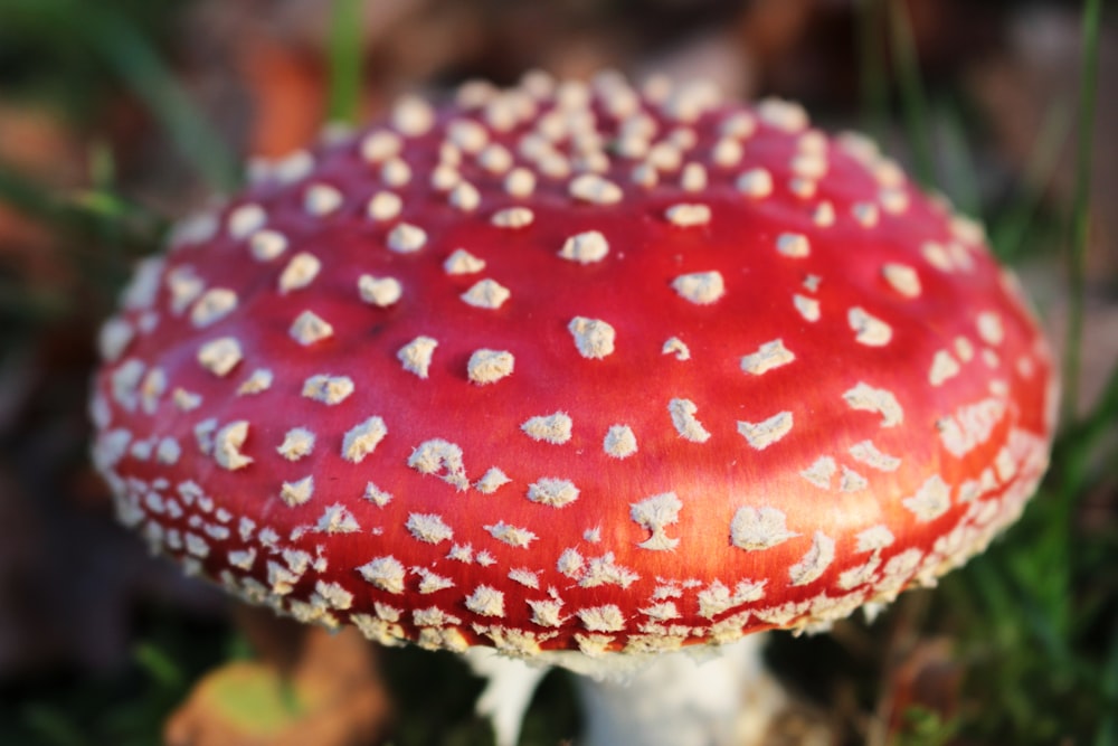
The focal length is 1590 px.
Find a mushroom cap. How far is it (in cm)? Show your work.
Pixel: (575, 376)
Opposite edges: (98, 389), (1051, 369)
Size in the image = √((1051 − 98)² + (389 − 369)²) = 953 px
Physical size ≈ 12.0 cm
Distance from the camera = focal length × physical size / size in the image = 1590 × 12.0 / 953 = 20.0 cm
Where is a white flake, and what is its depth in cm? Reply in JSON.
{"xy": [759, 528], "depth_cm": 18.8}
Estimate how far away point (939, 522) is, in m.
0.198
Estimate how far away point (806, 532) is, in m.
0.190
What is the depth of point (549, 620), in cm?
19.1
